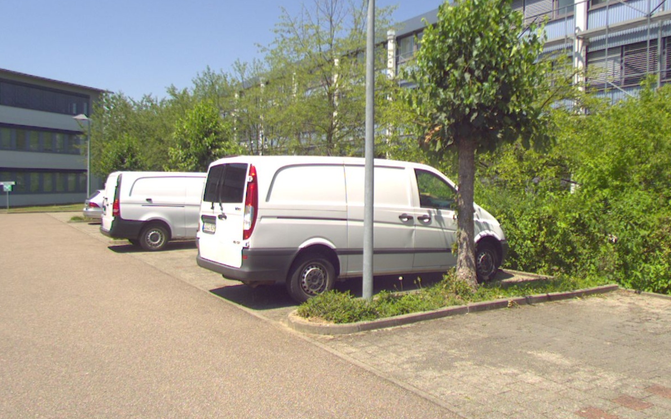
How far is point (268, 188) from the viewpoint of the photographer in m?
6.73

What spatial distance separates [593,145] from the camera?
10527mm

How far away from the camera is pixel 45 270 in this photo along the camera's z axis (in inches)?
408

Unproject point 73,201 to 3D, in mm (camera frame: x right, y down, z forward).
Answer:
(-22323, -740, 47466)

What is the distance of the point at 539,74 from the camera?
7.08 meters

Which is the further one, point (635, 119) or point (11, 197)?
point (11, 197)

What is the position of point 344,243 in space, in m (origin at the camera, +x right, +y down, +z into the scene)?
(0.13, 0.43, 7.28)

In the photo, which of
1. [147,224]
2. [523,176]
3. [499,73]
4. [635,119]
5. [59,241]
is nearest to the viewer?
[499,73]

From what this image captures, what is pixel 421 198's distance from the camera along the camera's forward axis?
8159 millimetres

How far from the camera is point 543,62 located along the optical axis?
631 cm

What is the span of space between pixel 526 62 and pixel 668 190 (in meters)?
3.26

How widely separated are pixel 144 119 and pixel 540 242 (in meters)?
37.1

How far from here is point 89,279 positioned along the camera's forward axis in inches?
364

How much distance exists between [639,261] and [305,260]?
497 centimetres

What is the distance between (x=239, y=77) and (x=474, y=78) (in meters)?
30.2

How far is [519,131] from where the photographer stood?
7.04 m

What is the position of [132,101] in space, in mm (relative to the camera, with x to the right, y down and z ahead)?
(-15960, -8314, 43544)

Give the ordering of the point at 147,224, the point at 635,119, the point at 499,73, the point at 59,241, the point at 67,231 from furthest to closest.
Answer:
the point at 67,231, the point at 59,241, the point at 147,224, the point at 635,119, the point at 499,73

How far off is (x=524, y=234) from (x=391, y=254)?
3.16 metres

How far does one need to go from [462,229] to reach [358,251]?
6.49 ft

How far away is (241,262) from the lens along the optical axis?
6.57m

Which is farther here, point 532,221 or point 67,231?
point 67,231

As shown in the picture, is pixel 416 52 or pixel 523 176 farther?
pixel 523 176
